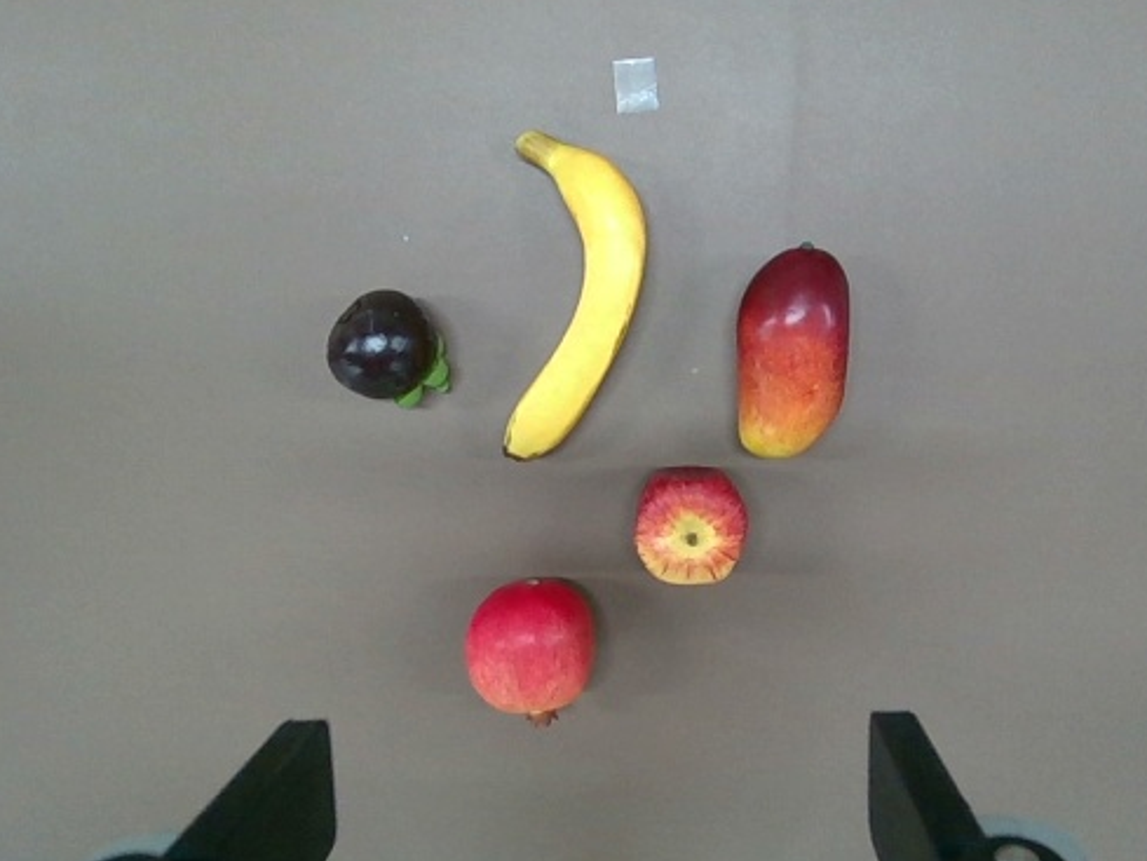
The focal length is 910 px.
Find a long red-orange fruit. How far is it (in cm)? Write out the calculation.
Position in the image: (793, 306)
Endpoints: (792, 249), (792, 453)
Size in pixels = 453 - 249 = 204 px
Real size: about 11.5 cm
Depth = focal length * real size / size in pixels = 910 * 11.5 / 204 = 51.3 cm
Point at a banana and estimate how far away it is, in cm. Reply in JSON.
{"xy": [601, 200], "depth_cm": 50.8}
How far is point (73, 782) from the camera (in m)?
0.609
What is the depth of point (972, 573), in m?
0.570
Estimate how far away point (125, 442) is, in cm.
56.9
